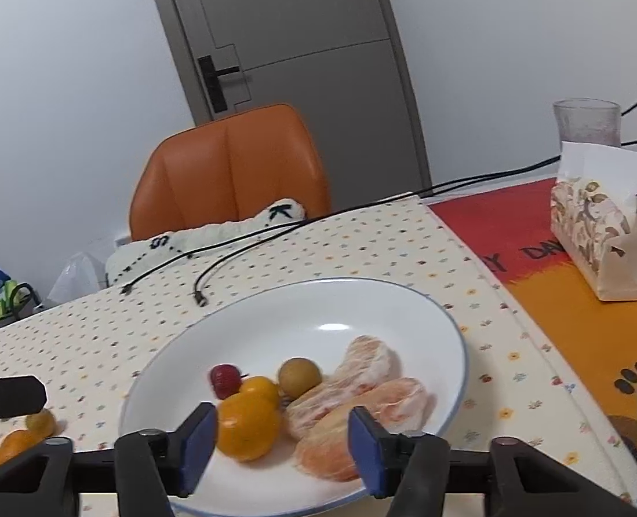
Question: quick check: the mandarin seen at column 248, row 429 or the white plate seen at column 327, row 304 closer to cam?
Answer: mandarin

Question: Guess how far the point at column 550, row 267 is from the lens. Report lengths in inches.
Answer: 13.9

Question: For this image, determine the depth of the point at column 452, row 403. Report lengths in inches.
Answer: 7.4

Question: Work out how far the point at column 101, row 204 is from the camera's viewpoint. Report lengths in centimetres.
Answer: 170.0

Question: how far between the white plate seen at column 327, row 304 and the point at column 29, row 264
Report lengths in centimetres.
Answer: 195.2

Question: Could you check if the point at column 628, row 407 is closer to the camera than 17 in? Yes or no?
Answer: yes

